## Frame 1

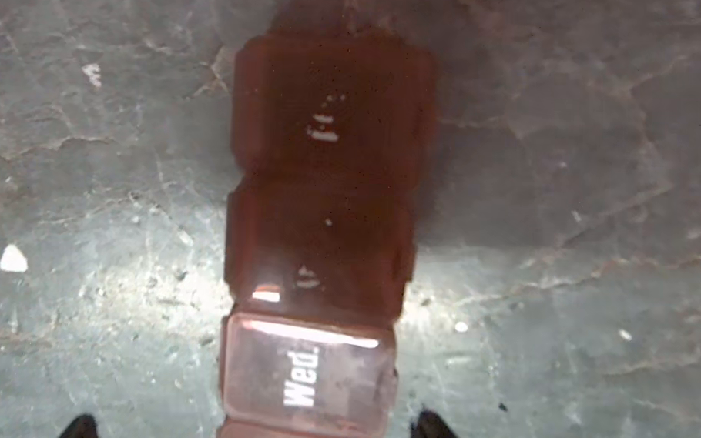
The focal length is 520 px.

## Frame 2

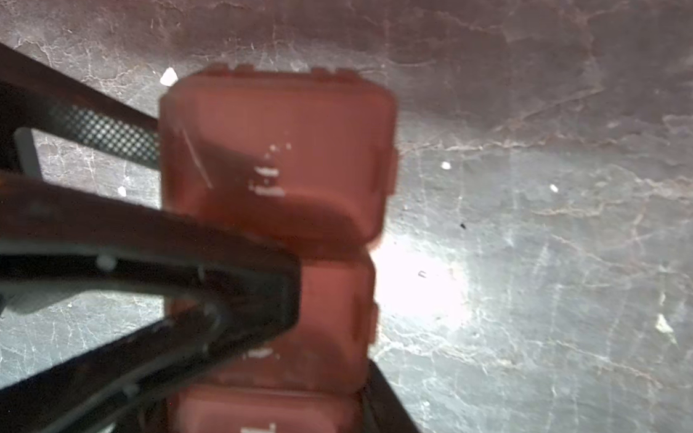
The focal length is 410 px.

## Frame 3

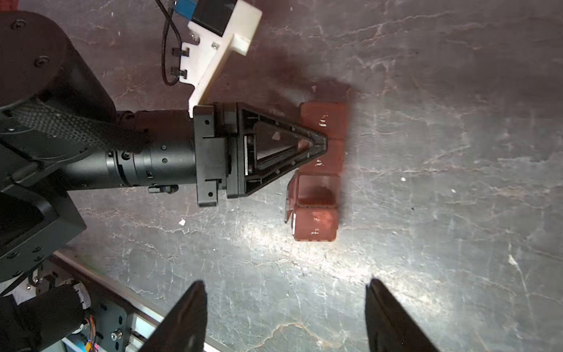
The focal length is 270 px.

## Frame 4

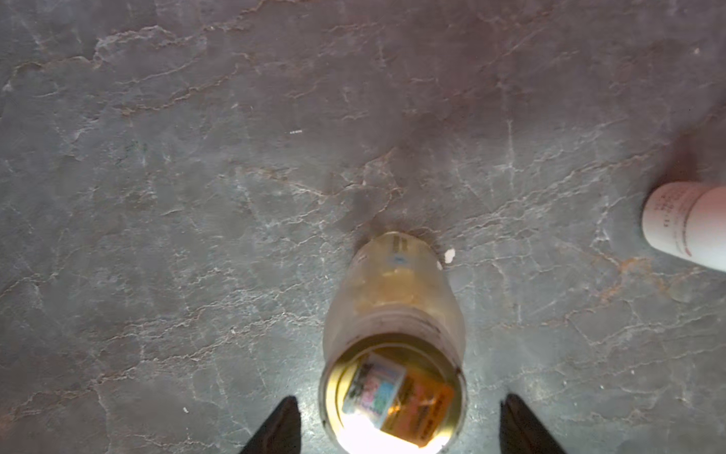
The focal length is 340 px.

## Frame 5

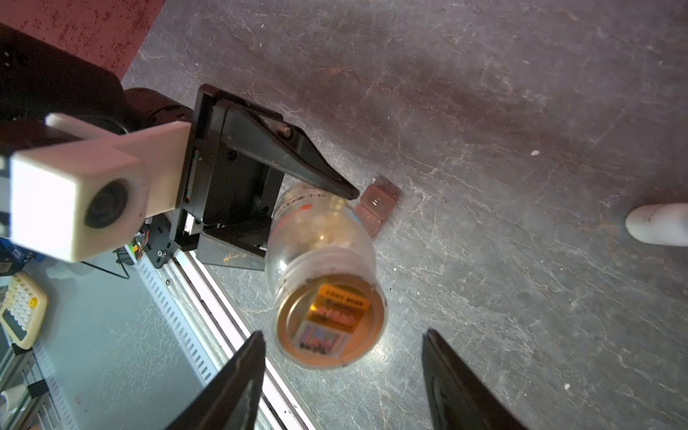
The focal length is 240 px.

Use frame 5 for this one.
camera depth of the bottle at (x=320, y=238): 9.3 cm.
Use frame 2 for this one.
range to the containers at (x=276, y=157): 7.0 cm.
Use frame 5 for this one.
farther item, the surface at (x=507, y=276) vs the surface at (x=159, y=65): The surface at (x=159, y=65).
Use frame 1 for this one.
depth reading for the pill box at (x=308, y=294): 11.6 cm.
